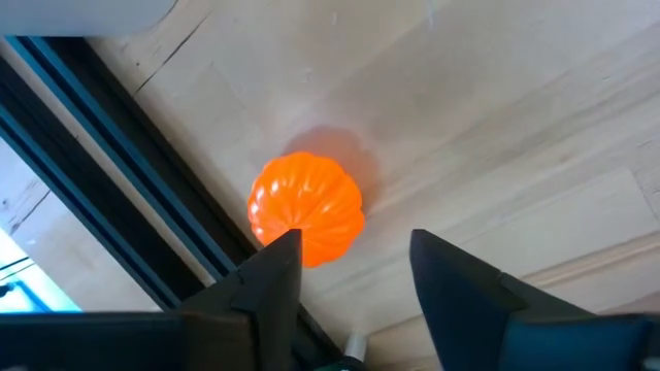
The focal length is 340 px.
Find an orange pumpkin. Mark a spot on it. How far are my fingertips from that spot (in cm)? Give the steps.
Where the fingertips would meet: pixel (363, 246), depth ≈ 11.0 cm
Orange pumpkin: pixel (305, 197), depth ≈ 13.0 cm
Ahead = object depth - fingertip depth = 13.0 - 11.0 = 2.0 cm
Right of the fingertips ≈ -2.1 cm
Down from the fingertips ≈ -1.6 cm
Straight-line distance = √(ahead² + right² + down²) = √(2.0² + (-2.1)² + (-1.6)²) = 3.3 cm
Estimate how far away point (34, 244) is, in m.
0.24
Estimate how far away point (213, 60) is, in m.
0.15
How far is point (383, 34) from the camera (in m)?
0.13
